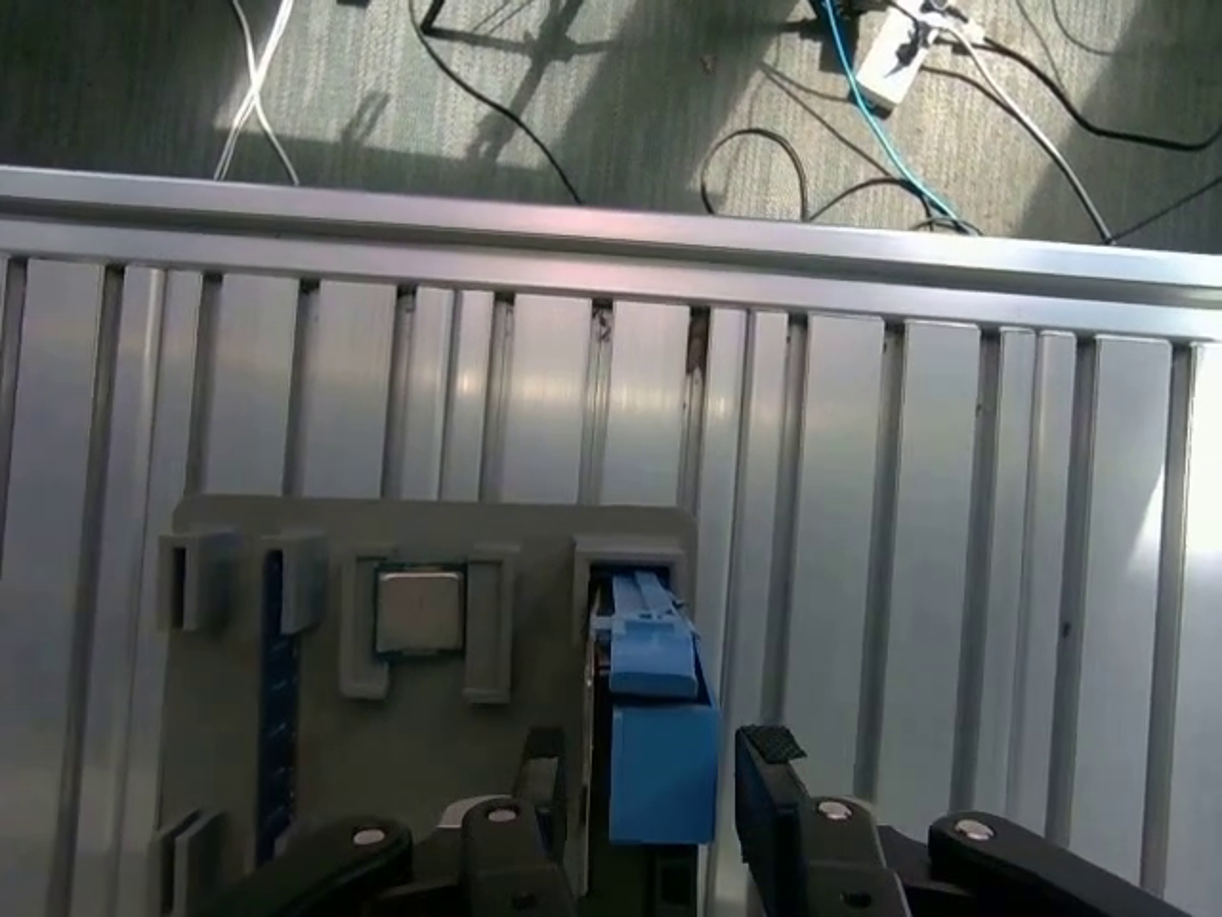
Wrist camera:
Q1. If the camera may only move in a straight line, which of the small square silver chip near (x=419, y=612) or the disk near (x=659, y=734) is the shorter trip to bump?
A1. the disk

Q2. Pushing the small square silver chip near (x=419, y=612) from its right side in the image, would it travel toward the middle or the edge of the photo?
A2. the edge

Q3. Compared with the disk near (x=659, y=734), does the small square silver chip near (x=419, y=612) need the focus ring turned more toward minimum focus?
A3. no

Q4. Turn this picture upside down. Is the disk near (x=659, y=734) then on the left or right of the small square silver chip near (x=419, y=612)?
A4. left

